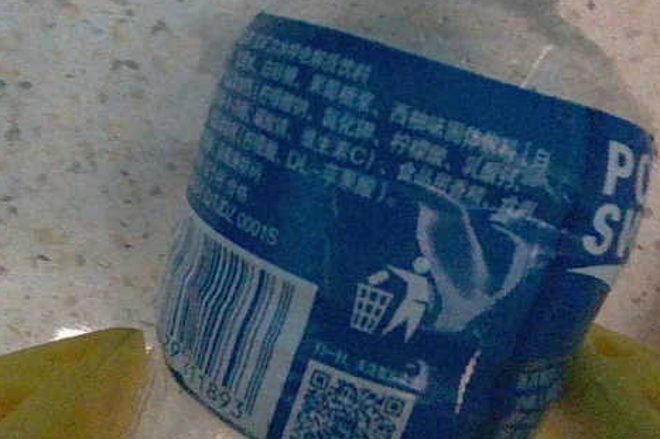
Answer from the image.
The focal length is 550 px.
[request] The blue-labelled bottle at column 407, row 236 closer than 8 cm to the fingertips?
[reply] yes
